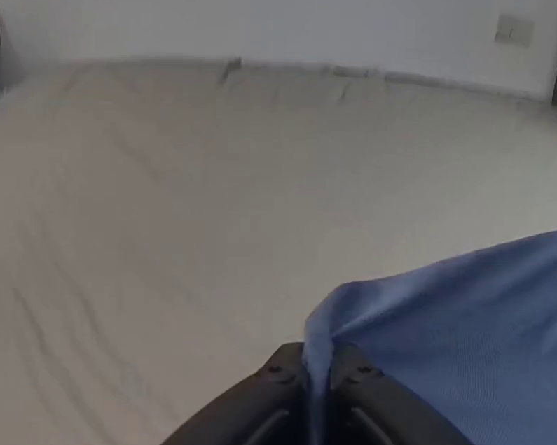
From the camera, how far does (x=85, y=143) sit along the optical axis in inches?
28.18

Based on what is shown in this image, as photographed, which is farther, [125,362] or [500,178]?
[500,178]

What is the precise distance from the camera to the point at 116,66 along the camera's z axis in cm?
120.5

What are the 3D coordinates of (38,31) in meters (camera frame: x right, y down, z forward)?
(-0.907, -0.669, 1.188)

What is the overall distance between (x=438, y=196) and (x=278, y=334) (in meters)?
0.386

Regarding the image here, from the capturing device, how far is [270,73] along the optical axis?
1.209 meters

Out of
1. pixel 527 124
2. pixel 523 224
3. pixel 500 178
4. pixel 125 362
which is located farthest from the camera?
pixel 527 124

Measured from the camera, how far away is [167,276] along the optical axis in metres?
0.442

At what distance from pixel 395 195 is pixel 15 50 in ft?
4.838

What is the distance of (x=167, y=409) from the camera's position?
0.308m

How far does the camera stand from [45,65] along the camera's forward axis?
1.264 metres

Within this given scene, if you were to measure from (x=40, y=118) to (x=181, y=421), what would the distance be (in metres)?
0.807

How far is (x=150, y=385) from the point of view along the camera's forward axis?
32.6 centimetres

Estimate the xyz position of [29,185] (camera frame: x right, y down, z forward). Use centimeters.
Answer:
(-41.1, -5.0, 57.8)

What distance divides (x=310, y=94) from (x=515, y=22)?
90.5cm

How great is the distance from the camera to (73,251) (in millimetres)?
461

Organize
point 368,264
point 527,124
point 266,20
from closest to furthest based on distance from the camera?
1. point 368,264
2. point 527,124
3. point 266,20

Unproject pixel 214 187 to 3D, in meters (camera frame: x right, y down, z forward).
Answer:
(-0.099, -0.052, 0.607)

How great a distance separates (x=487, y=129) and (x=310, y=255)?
2.400ft

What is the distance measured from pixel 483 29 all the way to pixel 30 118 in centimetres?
147.8

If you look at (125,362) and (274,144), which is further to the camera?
(274,144)

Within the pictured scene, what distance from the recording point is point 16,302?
0.381m
